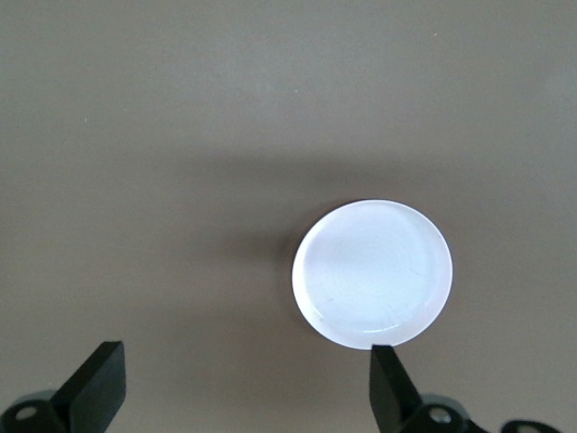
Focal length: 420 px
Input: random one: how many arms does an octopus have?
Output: Eight arms
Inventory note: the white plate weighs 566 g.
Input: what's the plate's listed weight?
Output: The white plate is listed at 566 g.
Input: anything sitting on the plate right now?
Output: No, it's empty
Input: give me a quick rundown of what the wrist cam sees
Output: A round white plate sits on a grey-brown surface, with soft shadows to its left. Two black gripper fingers come in from the bottom edge, and the right one slightly overlaps the plate's lower rim.
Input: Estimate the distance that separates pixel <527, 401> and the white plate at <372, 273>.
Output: 0.272 m
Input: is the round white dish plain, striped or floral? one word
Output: Plain
